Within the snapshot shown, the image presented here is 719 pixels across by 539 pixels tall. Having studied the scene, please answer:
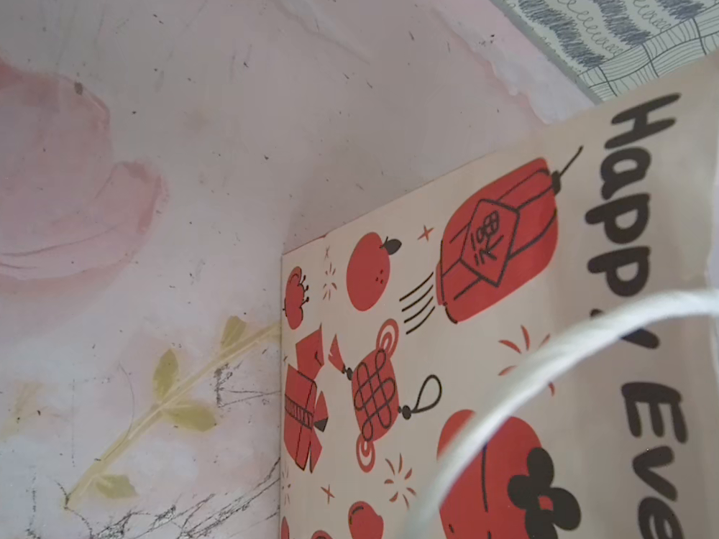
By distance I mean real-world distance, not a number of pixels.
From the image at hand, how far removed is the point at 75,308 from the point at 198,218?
0.273 ft

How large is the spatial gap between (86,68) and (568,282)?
27.9 cm

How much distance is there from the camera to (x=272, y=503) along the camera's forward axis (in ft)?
0.99

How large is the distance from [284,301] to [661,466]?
0.810ft

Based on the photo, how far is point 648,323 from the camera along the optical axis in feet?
0.37

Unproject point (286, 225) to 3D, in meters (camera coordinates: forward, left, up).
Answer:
(0.344, 0.049, 0.027)

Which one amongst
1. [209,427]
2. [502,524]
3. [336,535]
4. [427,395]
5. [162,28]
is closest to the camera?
[502,524]

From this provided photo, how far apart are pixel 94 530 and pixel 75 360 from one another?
82 millimetres

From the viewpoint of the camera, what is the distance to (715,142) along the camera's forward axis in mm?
113

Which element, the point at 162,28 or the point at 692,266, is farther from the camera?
the point at 162,28

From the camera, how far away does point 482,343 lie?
6.46 inches

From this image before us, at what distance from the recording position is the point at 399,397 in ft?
0.66

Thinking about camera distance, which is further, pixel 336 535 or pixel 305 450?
pixel 305 450

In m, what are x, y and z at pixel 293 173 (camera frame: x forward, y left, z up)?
(0.354, 0.045, 0.061)

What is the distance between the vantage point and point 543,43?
61.3 centimetres

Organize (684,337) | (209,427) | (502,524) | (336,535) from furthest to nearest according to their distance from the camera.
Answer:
(209,427)
(336,535)
(502,524)
(684,337)

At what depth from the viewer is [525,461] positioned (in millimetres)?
146

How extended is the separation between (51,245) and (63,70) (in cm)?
9.0

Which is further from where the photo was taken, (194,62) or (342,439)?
(194,62)

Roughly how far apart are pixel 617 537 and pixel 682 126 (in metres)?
0.10

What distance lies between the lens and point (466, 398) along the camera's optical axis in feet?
0.55

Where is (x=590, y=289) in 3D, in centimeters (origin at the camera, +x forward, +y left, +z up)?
(13.1, -6.5, -0.6)

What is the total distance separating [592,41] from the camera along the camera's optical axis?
0.61 metres
